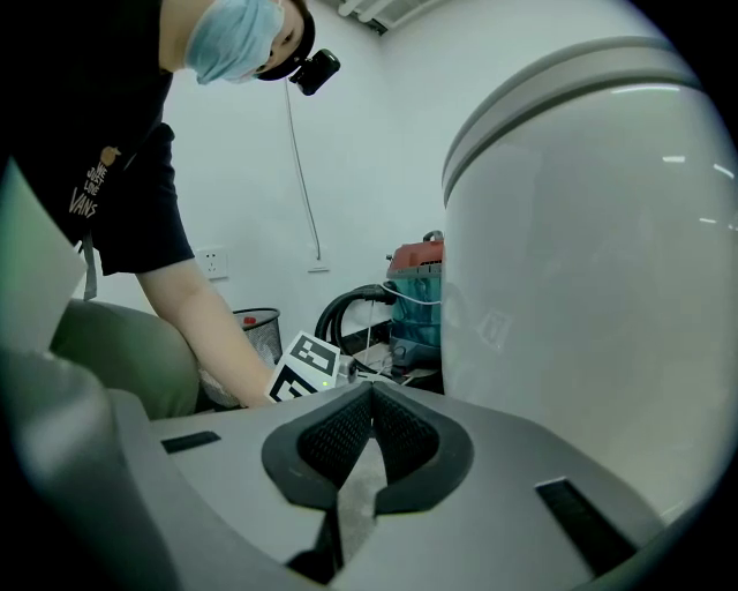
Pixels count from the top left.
Q1. Is it more than 100cm from the camera to the surface at (x=334, y=161)?
A1. no

Q2. Is it more than 100cm from the camera to the surface at (x=326, y=167)?
A2. no

Q3. Is it more than 4cm from the camera to the surface at (x=458, y=152)?
A3. yes

Q4. Is it more than 20cm from the camera to the surface at (x=435, y=275)?
A4. yes

Q5. Is it more than 26cm from the camera to the surface at (x=373, y=294)?
A5. yes

